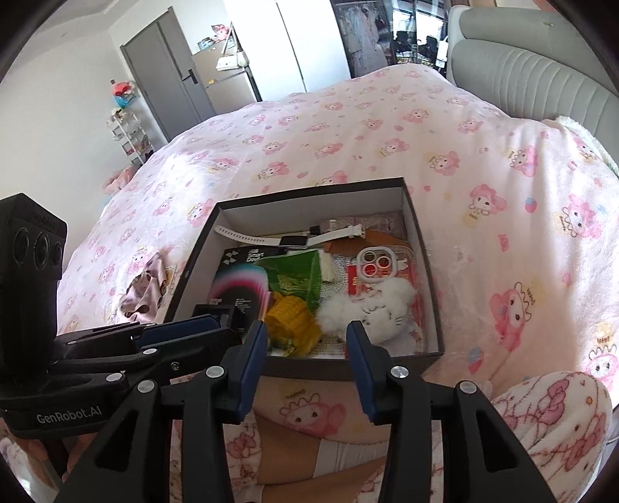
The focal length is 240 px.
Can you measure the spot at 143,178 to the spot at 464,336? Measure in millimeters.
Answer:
Roughly 1338 millimeters in a straight line.
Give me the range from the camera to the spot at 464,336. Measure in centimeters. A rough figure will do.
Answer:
The spot at 464,336 sits about 23 centimeters away.
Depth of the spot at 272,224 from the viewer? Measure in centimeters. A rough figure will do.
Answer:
39 centimeters from the camera.
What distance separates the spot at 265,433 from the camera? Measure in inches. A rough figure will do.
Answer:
It's 9 inches away.
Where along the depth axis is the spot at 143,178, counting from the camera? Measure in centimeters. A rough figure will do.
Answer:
94 centimeters, roughly.
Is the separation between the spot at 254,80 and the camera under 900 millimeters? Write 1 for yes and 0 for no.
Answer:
0
